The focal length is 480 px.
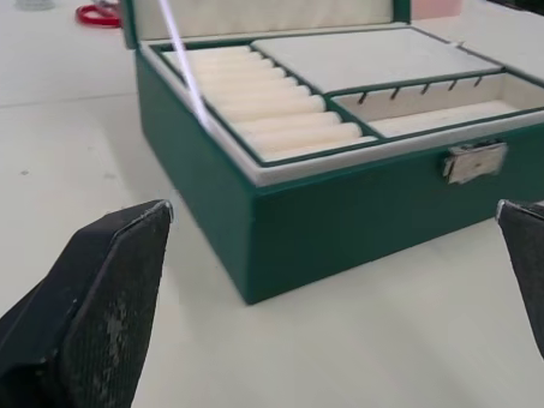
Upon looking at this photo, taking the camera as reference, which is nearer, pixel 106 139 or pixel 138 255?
pixel 138 255

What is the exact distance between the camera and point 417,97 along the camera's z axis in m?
0.277

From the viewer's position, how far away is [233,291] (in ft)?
0.688

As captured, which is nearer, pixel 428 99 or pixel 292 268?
pixel 292 268

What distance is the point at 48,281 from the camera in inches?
2.64

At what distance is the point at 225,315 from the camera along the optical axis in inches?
7.83

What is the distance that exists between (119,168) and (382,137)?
16.0cm

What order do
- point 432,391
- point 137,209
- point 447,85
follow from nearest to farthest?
point 137,209
point 432,391
point 447,85

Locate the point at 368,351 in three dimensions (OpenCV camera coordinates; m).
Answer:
(0.038, 0.057, 0.189)

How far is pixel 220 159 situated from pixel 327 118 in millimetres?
64

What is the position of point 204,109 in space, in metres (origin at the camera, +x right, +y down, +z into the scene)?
(-0.030, -0.043, 0.212)

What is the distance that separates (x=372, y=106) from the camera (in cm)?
26.3

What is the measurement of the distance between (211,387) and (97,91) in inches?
11.07

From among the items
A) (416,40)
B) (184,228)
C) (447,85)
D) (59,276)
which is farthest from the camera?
(416,40)

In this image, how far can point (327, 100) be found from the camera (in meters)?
0.246

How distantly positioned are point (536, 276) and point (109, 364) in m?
0.072

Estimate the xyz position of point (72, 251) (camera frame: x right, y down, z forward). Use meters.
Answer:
(-0.030, 0.007, 0.073)

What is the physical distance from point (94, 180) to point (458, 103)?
0.228m

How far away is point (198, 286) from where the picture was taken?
0.693ft

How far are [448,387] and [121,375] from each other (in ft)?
0.461

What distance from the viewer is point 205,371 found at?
0.177m

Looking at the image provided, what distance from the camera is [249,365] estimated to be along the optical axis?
180 mm

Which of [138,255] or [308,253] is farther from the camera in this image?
[308,253]
